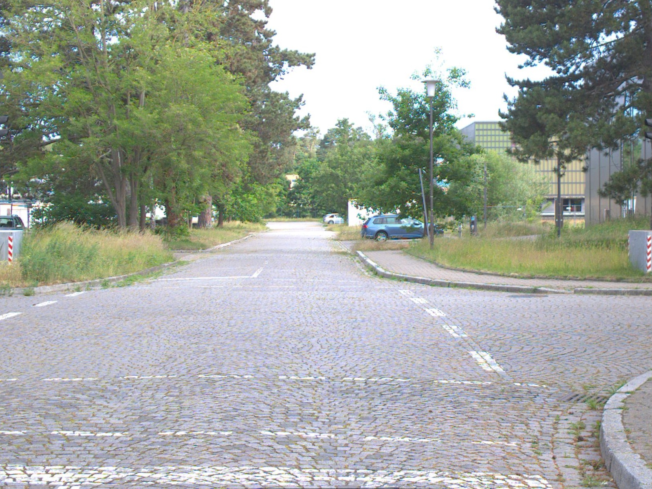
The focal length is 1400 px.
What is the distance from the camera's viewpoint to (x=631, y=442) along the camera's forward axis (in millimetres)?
9075

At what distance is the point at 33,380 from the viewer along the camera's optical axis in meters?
12.5

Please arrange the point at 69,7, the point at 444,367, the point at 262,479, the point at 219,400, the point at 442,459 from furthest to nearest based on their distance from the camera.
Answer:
the point at 69,7
the point at 444,367
the point at 219,400
the point at 442,459
the point at 262,479

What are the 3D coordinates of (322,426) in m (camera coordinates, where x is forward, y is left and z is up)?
(10.04, 0.03, -1.30)

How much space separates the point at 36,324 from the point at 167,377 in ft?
21.4

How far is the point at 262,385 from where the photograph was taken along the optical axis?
1197cm

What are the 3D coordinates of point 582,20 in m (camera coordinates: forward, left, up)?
(41.87, -7.69, 6.68)

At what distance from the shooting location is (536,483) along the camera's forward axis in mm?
8305

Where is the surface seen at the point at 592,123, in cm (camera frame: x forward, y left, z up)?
(4159, -794, 358)

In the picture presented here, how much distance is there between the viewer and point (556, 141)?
139ft

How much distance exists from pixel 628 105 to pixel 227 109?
19.2m

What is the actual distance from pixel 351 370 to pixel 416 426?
3.16 metres

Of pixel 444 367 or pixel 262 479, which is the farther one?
pixel 444 367

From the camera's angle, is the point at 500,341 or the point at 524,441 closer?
the point at 524,441

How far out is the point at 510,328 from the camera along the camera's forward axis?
58.1 feet

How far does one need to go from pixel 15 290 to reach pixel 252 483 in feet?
60.3

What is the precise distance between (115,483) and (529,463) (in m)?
2.64

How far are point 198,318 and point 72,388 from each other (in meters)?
6.97

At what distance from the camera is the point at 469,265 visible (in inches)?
1358

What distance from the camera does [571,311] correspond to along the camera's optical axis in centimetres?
2072

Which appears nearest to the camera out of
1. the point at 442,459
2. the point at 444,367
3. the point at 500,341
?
the point at 442,459

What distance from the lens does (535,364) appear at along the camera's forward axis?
1409cm

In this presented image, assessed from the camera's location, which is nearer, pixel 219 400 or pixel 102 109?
pixel 219 400
